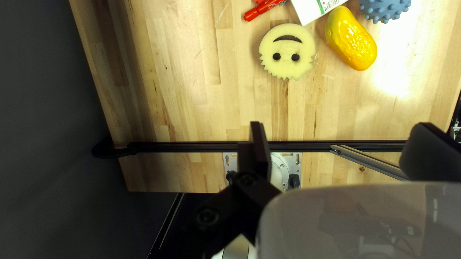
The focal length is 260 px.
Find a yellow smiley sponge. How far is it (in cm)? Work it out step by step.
Pixel: (287, 46)
Edges: (281, 77), (292, 23)
Apparent size = √((292 - 281)² + (77 - 23)²) = 55 px
True size ≈ 9.6 cm
Distance from the camera = focal length × true size / apparent size = 260 × 9.6 / 55 = 45.4 cm
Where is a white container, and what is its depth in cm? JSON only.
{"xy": [312, 13], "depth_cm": 44.1}
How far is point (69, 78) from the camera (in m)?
0.554
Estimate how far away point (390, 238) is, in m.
0.063
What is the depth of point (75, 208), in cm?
57.2
